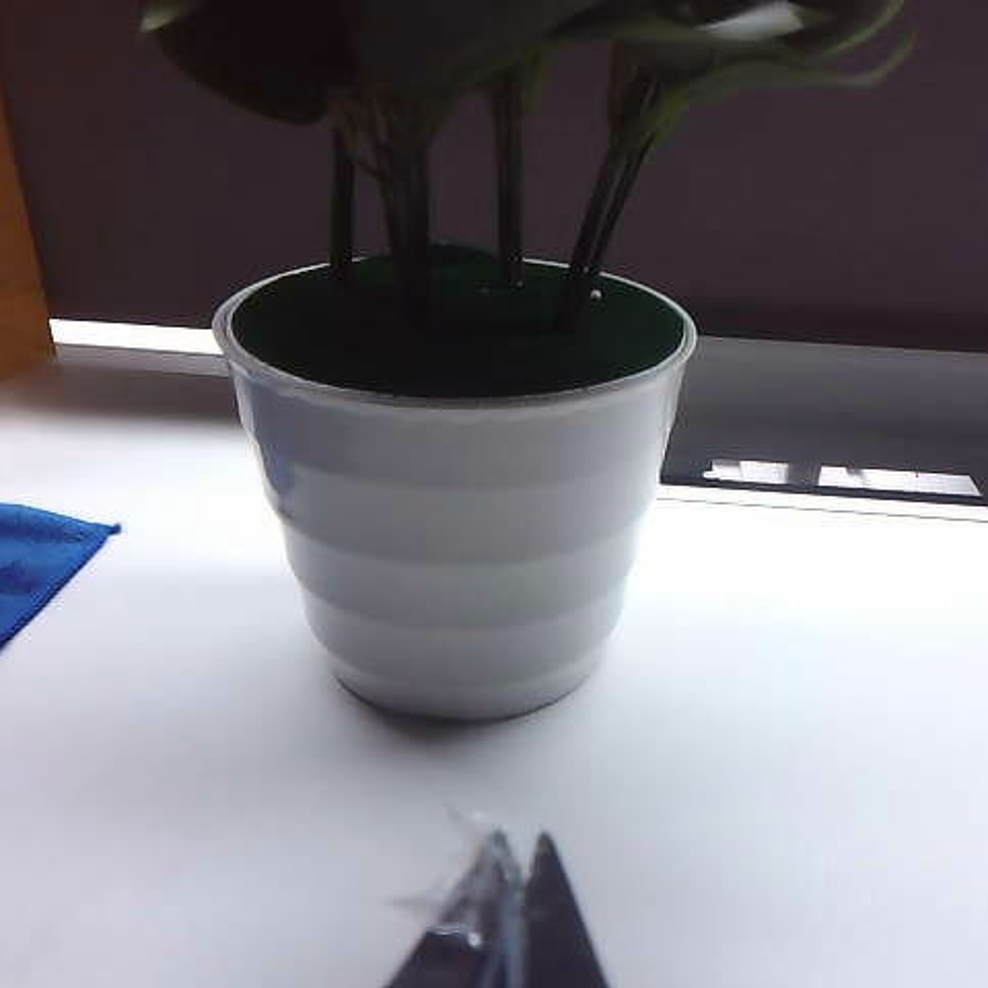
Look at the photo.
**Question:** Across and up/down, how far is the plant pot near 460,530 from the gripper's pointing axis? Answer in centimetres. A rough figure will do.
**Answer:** 4 cm left / 7 cm down

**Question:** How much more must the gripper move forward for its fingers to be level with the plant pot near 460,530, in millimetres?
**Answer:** 177 mm

